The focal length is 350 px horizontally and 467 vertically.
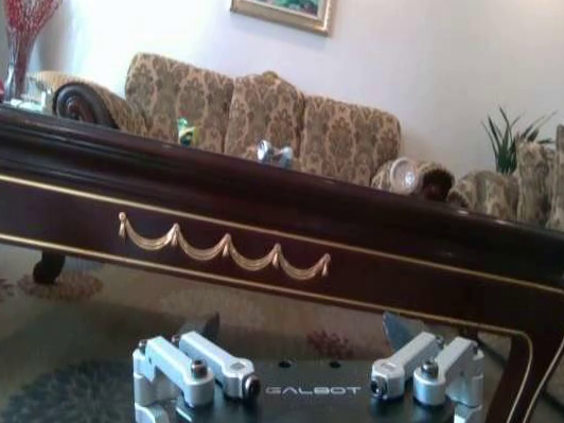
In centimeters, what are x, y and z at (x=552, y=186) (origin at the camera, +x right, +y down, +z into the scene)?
(122.4, -8.6, 153.0)

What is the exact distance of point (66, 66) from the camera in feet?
8.701

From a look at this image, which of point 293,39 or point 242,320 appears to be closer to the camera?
point 242,320

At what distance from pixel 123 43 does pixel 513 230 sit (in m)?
2.785

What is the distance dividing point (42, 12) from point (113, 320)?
87.48 inches

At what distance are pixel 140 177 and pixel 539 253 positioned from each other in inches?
34.94

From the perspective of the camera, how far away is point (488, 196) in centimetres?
168.8

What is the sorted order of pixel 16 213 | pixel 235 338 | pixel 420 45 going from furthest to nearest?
1. pixel 420 45
2. pixel 235 338
3. pixel 16 213

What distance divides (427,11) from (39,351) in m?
3.065

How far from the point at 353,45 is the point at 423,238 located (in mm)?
2316

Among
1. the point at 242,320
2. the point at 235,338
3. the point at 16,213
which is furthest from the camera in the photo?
the point at 242,320

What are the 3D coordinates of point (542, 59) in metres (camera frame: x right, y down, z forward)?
(2.263, -0.987, 2.940)

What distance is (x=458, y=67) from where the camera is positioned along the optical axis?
287.9cm

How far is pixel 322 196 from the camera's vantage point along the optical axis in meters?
0.721

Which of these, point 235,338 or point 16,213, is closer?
point 16,213

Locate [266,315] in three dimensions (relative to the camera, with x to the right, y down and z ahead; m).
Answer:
(-0.067, 0.344, 1.531)

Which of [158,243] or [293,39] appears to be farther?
[293,39]

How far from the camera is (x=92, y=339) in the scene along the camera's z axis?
1.105m

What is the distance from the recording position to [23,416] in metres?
0.783

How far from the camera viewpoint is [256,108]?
8.111 ft

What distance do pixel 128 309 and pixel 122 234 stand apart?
712 millimetres

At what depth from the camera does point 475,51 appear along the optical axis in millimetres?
2880

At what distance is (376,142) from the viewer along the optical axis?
251.9 centimetres
